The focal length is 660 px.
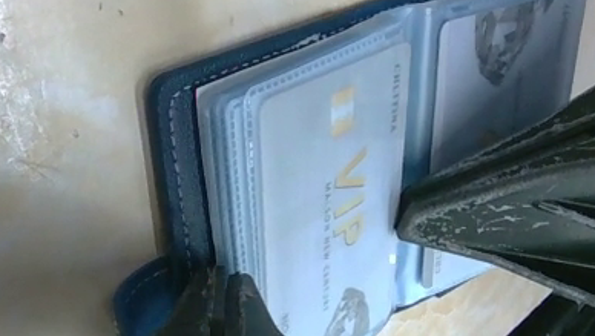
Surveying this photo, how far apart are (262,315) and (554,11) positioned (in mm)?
147

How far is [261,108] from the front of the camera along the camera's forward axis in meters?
0.136

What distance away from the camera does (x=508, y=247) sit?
19.1 centimetres

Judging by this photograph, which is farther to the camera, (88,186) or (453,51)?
(453,51)

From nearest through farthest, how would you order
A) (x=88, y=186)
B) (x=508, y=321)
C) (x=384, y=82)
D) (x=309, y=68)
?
1. (x=88, y=186)
2. (x=309, y=68)
3. (x=384, y=82)
4. (x=508, y=321)

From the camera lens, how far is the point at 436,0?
17.7 centimetres

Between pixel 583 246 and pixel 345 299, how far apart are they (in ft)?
0.221

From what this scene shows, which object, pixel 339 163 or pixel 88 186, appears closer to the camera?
pixel 88 186

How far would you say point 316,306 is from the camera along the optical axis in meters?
0.172

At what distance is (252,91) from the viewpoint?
0.437ft

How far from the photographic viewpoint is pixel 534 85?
8.58 inches

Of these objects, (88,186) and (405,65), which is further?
(405,65)

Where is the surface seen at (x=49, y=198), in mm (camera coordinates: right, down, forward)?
(-45, 6, 116)

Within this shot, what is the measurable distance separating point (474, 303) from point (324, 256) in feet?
0.463

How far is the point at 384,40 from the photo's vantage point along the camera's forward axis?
0.162 m

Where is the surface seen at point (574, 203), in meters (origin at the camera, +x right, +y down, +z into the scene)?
(0.071, 0.009, 0.180)

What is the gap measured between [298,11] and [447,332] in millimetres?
171

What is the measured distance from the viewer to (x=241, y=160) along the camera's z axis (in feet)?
0.445

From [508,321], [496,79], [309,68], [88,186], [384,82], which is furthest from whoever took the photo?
[508,321]

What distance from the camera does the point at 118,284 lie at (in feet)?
0.441

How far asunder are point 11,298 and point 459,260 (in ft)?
0.491

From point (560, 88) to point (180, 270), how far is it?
0.495 ft

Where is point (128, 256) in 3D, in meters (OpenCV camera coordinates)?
(-0.035, 0.018, 0.134)
